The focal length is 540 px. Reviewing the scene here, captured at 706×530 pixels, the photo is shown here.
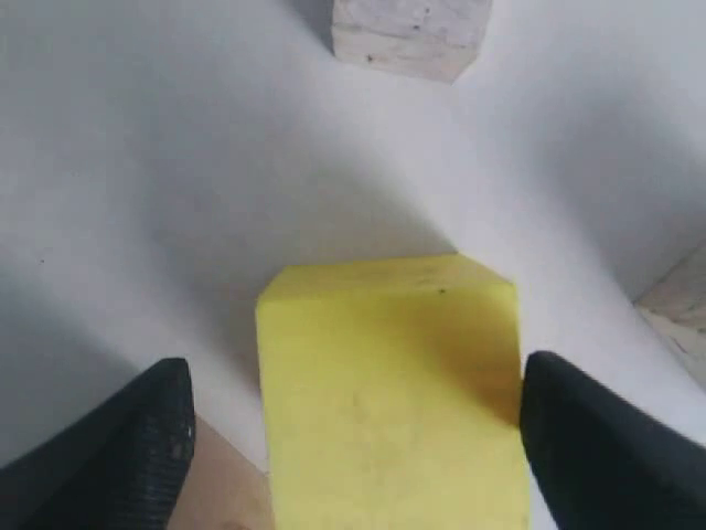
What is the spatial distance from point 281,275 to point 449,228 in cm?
5.8

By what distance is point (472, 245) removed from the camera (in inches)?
7.05

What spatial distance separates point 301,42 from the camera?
0.173 metres

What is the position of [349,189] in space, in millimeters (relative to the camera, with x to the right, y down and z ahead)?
(-1, -18, 177)

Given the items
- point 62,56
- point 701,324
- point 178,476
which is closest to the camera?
point 178,476

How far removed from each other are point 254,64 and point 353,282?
8.2cm

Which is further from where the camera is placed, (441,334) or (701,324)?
(701,324)

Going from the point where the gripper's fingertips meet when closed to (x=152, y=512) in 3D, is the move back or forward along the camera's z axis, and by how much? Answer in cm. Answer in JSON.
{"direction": "back", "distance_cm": 2.1}

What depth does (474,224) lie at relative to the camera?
0.586 ft

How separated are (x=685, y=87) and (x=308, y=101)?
121 millimetres

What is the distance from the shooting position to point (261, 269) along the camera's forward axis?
17.9 cm

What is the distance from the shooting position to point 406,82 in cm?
17.4

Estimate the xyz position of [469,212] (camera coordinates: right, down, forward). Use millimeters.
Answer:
(39, -10, 178)

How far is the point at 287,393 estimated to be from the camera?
120mm

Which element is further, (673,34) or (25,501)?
(673,34)

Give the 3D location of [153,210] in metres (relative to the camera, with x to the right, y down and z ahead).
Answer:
(-0.064, -0.011, 0.177)

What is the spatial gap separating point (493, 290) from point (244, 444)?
0.360ft

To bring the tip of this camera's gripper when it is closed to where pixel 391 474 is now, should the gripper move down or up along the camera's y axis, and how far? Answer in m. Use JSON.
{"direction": "down", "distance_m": 0.018}

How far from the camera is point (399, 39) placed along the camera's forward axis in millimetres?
136

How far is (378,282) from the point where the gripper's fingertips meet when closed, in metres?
0.028

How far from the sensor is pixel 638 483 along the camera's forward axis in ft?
0.250

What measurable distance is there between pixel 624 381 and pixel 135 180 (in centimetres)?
17.4

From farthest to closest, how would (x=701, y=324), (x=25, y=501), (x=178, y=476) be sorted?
(x=701, y=324) > (x=178, y=476) > (x=25, y=501)

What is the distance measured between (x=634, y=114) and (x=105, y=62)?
169mm

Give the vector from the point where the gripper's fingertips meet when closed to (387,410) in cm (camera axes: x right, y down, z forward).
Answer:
(0.7, 0.3, 0.1)

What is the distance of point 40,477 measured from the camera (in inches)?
2.90

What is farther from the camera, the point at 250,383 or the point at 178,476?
the point at 250,383
